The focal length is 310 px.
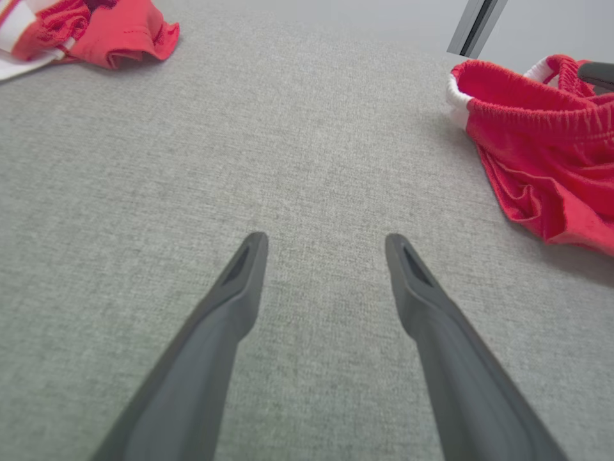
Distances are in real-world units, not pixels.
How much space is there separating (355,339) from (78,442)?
0.298ft

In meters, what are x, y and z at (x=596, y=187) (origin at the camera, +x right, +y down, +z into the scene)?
(0.140, -0.021, 0.136)

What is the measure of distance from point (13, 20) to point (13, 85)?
3.6cm

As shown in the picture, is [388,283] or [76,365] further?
[388,283]

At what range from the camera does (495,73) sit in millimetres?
165

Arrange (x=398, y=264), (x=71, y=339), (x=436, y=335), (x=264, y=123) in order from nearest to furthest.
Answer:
(x=436, y=335) → (x=398, y=264) → (x=71, y=339) → (x=264, y=123)

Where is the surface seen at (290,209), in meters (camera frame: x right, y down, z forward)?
(-0.008, -0.010, 0.150)

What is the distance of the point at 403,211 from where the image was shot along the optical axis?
0.156 meters

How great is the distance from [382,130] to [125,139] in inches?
5.72

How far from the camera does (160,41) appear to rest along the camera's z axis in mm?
232

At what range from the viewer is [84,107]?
18.0 centimetres

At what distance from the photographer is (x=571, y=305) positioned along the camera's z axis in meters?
0.134

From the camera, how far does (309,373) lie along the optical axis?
0.363ft

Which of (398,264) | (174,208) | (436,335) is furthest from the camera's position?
(174,208)

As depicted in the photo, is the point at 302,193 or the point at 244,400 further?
the point at 302,193

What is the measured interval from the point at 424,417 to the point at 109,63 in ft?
0.815

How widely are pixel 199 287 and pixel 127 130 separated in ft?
0.337

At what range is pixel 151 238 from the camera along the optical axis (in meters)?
0.135

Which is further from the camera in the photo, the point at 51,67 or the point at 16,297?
the point at 51,67

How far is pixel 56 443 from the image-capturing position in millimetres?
95

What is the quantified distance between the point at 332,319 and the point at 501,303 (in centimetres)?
7.6

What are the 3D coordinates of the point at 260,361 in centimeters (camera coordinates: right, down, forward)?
(-1.6, 4.6, 11.2)

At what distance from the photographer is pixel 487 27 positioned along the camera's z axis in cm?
57.5
